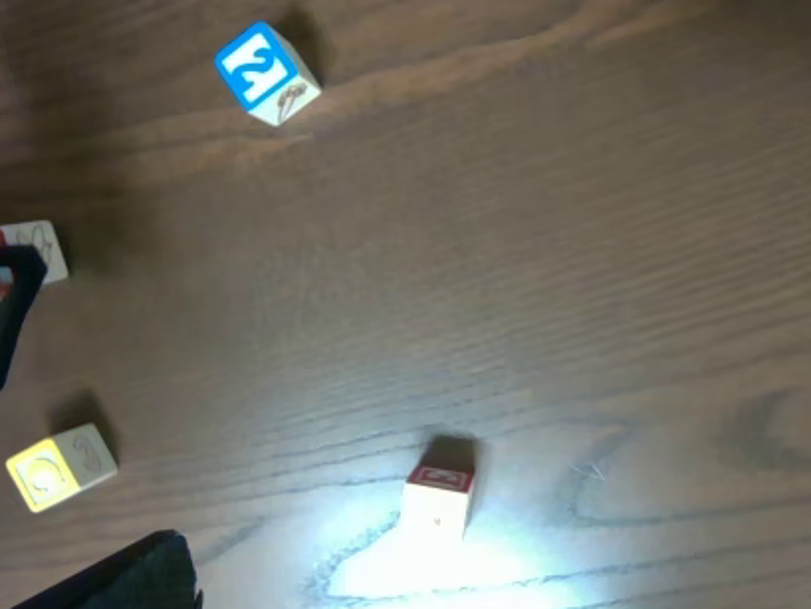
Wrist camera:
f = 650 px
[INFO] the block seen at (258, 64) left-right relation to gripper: left
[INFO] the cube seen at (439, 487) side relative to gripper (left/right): left
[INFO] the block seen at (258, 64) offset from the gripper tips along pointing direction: 23.4 centimeters
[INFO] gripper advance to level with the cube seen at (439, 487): 17.3 centimeters
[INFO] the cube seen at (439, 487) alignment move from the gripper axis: 2.8 centimeters to the left / 11.4 centimeters down
